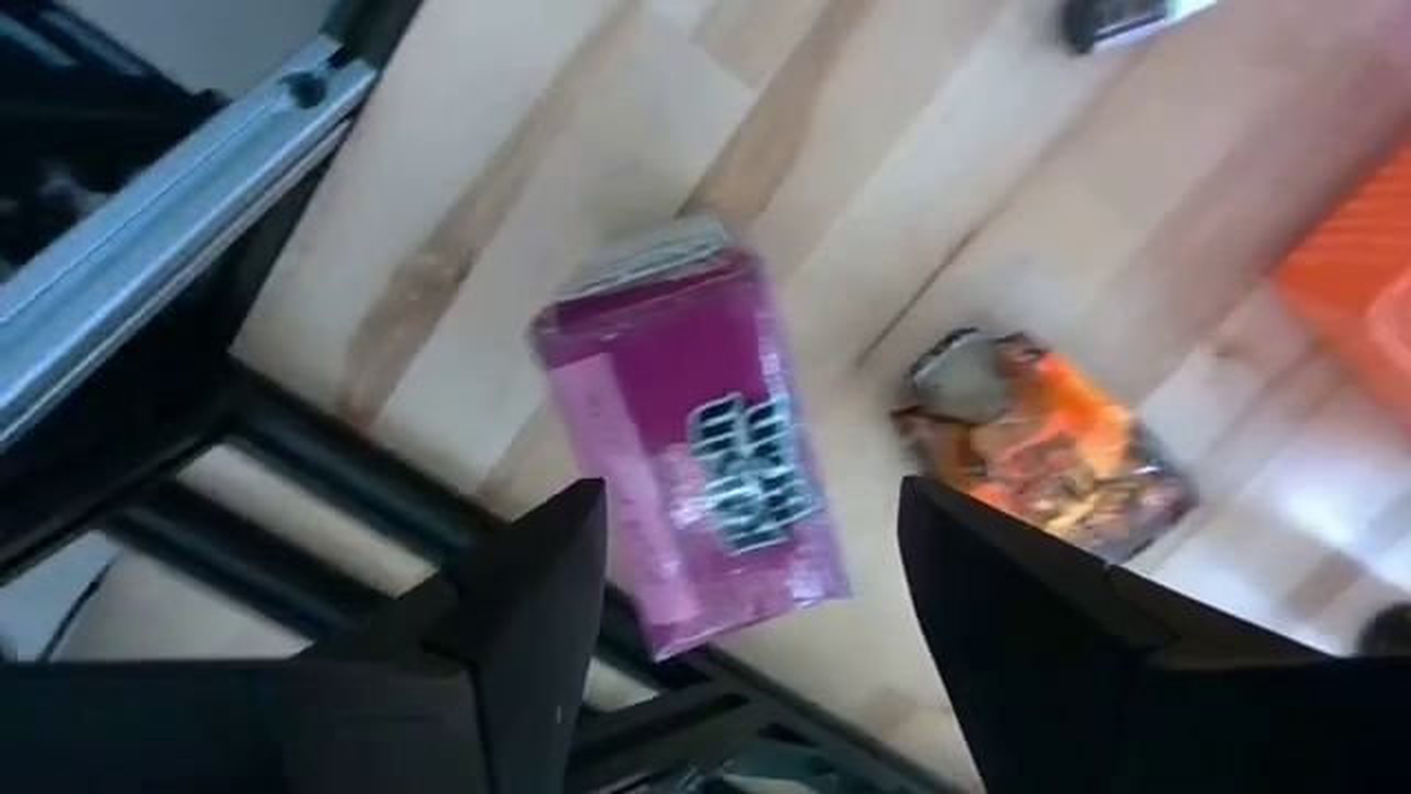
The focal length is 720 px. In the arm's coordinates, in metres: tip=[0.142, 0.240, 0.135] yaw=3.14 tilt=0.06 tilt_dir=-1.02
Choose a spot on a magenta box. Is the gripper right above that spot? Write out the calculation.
Magenta box: pixel (691, 431)
Going straight down, the gripper lands at: (765, 469)
Offset right in the image: about -0.013 m
Offset up in the image: about 0.008 m
Image right, in the arm's axes = (cos(yaw), sin(yaw)) = (cos(3.14), sin(3.14)) = (-1.000, 0.002)
Image up, in the arm's axes = (-sin(yaw), cos(yaw)) = (-0.002, -1.000)
Move = offset right * image right + offset up * image up = -0.013 * (-1.000, 0.002) + 0.008 * (-0.002, -1.000) = (0.013, -0.008) m
New position = tip + move = (0.142, 0.240) + (0.013, -0.008) = (0.155, 0.232) m
Length of the move = sqrt(0.013^2 + (-0.008)^2) = 0.015 m
Lined up (within 0.02 m)? 0.015 < 0.02, so yes
